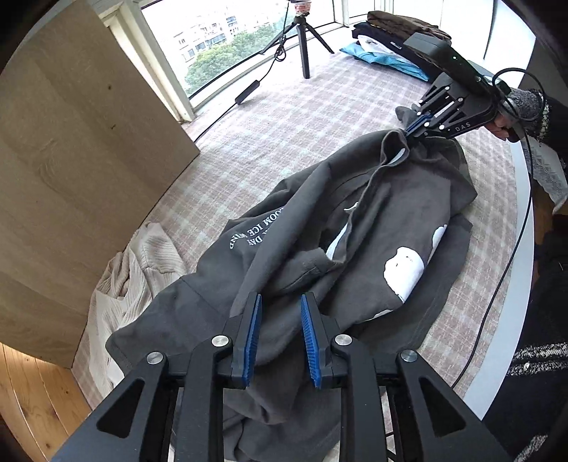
Of the two, the point at (366, 291) and the cream knit at (142, 263), the one nearest the camera is the point at (366, 291).
Of the dark grey garment at (355, 231) and the point at (228, 240), the one sitting further away is the point at (228, 240).
The dark grey shirt at (373, 227) lies at roughly 20.7 centimeters from the camera.
In terms of distance to the camera, between the point at (267, 121) and the point at (162, 158) the larger belongs to the point at (267, 121).
The distance of the dark grey garment at (355, 231) from the dark grey shirt at (373, 227) is about 2.5 centimeters.
Between the point at (369, 100) and the point at (437, 109), the nearer to the camera turns out to be the point at (437, 109).
The z-distance from the camera to the point at (388, 284) is 17.5 centimeters.
